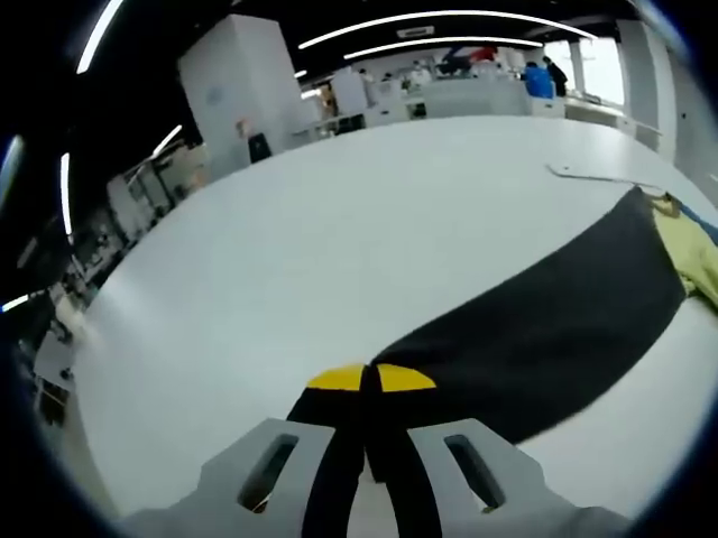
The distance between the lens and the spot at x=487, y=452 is 1.7 inches.
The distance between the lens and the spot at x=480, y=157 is 14.3 inches.
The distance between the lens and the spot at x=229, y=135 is 85.0 inches.
